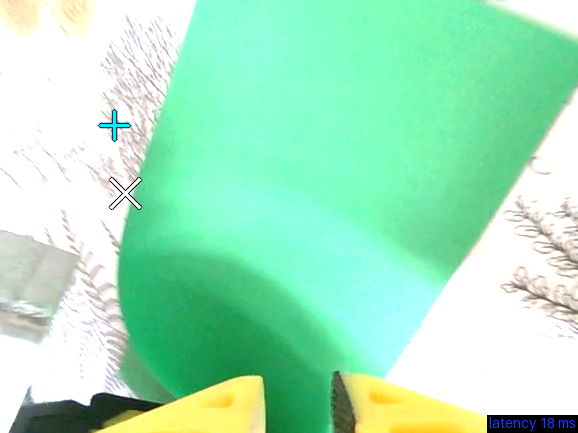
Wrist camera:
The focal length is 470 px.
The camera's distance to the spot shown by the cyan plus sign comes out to 175 mm.
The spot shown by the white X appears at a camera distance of 180 mm.
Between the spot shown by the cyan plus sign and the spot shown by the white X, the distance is 25 mm.
